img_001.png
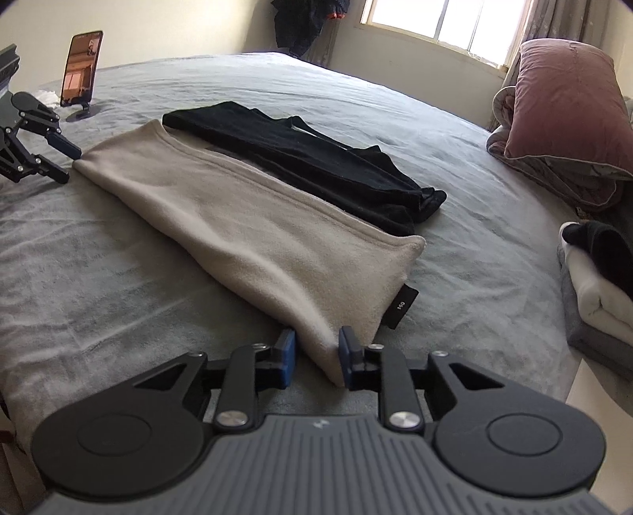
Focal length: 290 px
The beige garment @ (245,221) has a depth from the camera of 0.220 metres.
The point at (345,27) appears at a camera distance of 2.053 metres.
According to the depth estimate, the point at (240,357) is 0.088 metres from the camera.
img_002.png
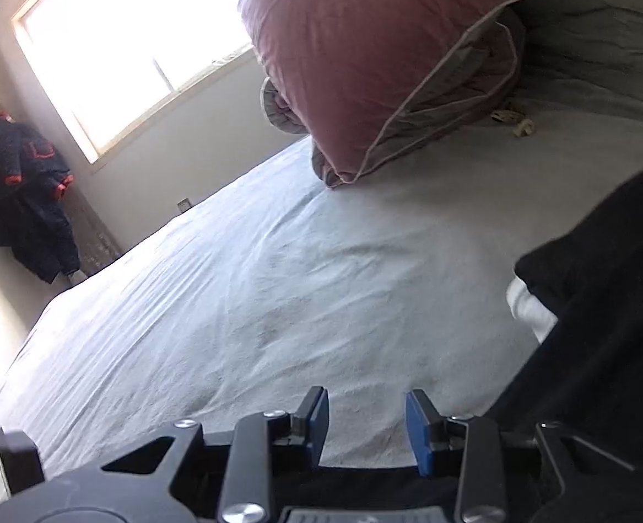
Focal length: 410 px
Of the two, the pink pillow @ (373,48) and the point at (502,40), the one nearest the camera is the pink pillow @ (373,48).
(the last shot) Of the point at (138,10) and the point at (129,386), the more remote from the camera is the point at (138,10).
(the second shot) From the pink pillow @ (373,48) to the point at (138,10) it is 2.337 metres.
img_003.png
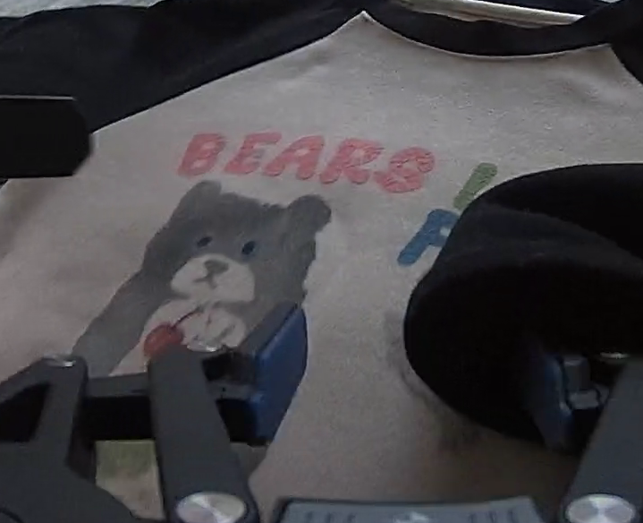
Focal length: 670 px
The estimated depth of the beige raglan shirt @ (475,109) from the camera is 0.260 metres.
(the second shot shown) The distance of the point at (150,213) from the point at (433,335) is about 2.497 metres.
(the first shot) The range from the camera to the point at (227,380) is 0.073 metres.
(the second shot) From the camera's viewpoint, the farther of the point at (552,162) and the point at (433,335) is the point at (552,162).
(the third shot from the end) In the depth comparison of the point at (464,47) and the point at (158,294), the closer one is the point at (158,294).
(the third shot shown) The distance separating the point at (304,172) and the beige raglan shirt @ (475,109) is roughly 0.074 metres.
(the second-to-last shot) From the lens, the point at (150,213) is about 2.475 metres away.
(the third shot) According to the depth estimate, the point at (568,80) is 0.258 metres from the camera.
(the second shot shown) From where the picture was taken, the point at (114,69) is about 2.149 metres away.
